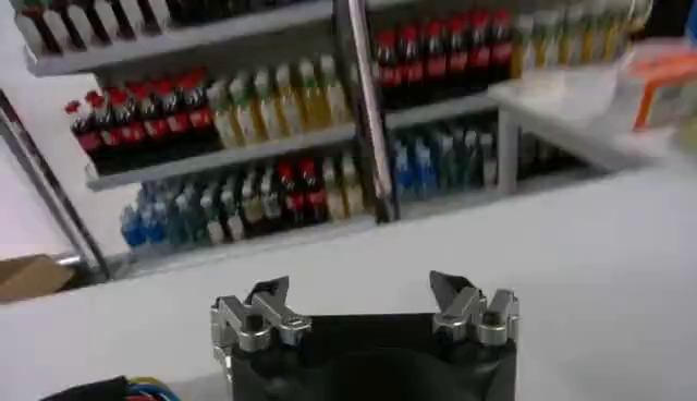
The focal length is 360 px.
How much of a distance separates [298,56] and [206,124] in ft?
1.545

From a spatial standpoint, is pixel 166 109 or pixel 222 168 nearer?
pixel 166 109

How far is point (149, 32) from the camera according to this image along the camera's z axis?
3.409 ft

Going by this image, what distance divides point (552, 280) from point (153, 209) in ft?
4.188

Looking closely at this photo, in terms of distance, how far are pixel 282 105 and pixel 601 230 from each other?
0.949 meters

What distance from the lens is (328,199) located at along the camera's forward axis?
49.33 inches

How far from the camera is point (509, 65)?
1151 mm

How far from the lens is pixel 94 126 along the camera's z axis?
1107 mm

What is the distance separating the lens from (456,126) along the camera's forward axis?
1332 millimetres

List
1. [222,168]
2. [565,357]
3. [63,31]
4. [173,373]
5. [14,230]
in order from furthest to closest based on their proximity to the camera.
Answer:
[14,230] → [222,168] → [63,31] → [173,373] → [565,357]

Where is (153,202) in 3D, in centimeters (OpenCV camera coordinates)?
(-73.7, -1.8, 131.9)

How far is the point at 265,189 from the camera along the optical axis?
1.230m

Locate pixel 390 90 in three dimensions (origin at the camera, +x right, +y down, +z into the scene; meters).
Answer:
(0.120, -0.373, 1.160)

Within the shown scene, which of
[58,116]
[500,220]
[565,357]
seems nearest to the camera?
[565,357]

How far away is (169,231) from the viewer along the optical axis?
1.241 meters

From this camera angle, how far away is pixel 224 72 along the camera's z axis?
1.351 meters

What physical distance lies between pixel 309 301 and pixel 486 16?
3.724 feet

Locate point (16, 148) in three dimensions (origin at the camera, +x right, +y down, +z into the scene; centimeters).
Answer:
(-159.3, -27.6, 169.1)

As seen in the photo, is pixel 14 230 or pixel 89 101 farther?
pixel 14 230

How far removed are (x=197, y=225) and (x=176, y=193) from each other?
0.145m

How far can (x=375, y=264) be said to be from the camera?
0.404 meters

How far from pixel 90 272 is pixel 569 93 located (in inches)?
94.27

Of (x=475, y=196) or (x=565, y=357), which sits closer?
(x=565, y=357)
